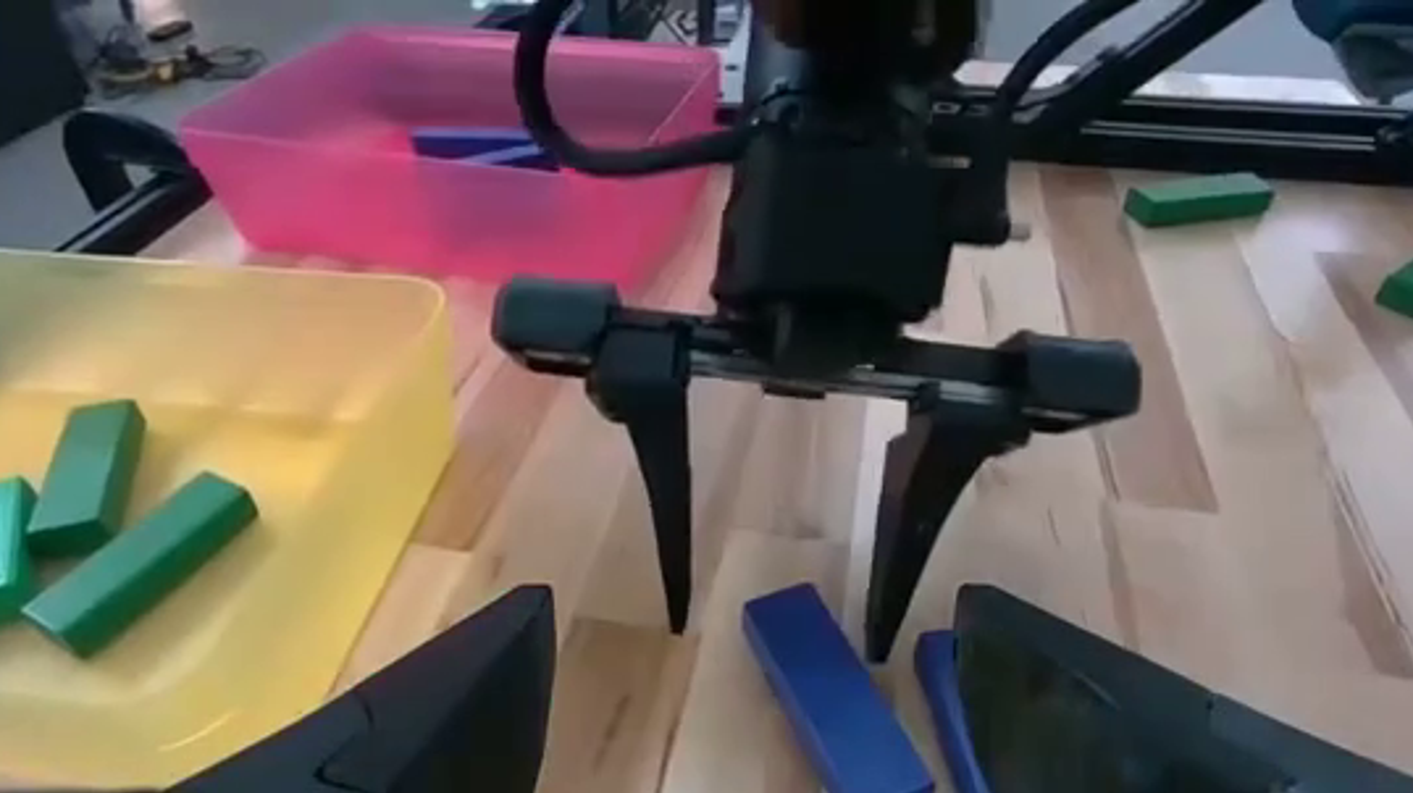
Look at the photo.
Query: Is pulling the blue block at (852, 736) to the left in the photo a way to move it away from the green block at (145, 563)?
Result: no
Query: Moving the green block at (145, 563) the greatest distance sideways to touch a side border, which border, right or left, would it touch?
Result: right
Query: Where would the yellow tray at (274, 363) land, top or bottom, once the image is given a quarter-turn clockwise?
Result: top
